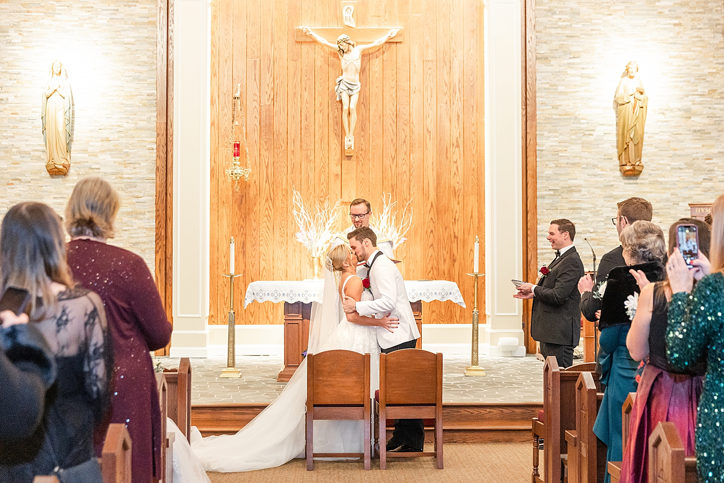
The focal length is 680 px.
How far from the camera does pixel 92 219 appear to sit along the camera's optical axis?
8.27ft

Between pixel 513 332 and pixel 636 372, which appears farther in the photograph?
pixel 513 332

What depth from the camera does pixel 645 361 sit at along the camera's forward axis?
2.83 metres

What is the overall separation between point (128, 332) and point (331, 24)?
7.06m

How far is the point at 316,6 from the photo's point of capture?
8.83m

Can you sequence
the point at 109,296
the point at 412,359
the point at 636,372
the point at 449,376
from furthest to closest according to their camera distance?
the point at 449,376, the point at 412,359, the point at 636,372, the point at 109,296

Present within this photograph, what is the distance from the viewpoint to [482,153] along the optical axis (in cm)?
878

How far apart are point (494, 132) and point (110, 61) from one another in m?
4.78

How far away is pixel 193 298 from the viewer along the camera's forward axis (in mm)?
8188

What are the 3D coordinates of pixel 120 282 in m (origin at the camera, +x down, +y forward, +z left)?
(0.15, 2.51, 0.88)

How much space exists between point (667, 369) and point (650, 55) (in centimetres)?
711

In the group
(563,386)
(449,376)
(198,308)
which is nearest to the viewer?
(563,386)

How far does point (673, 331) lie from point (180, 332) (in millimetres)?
6750

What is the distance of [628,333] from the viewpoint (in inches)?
121

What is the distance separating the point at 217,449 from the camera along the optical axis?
4.86m

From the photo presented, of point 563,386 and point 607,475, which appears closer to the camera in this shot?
point 607,475

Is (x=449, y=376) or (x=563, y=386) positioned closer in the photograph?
(x=563, y=386)

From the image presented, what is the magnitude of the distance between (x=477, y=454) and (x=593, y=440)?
6.50ft

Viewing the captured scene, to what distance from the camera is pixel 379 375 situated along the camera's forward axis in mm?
4695

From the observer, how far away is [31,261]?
1.83 m

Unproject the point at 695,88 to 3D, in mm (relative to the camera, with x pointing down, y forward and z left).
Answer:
(-1928, 8602, -4199)

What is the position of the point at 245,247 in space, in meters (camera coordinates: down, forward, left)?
(0.08, 8.60, 1.47)

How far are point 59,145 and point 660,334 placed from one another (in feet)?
24.0
